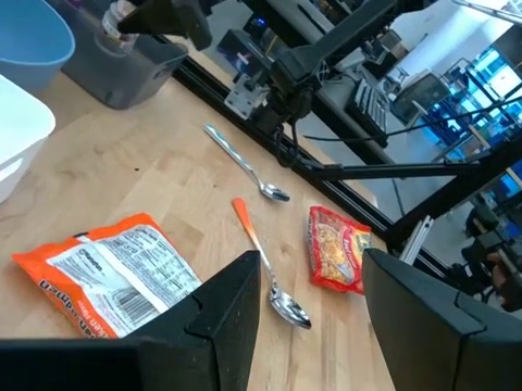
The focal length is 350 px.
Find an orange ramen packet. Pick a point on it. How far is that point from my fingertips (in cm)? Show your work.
Where the fingertips would meet: pixel (309, 260), depth ≈ 11.0 cm
Orange ramen packet: pixel (113, 276), depth ≈ 27.2 cm
Ahead = object depth - fingertip depth = 27.2 - 11.0 = 16.2 cm
Right of the fingertips ≈ -13.7 cm
Down from the fingertips ≈ 4.1 cm
Total distance = sqrt(ahead^2 + right^2 + down^2) = sqrt(16.2^2 + (-13.7)^2 + 4.1^2) = 21.6 cm
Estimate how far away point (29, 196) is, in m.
0.301
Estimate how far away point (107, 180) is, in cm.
36.7
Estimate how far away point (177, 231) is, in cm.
38.6
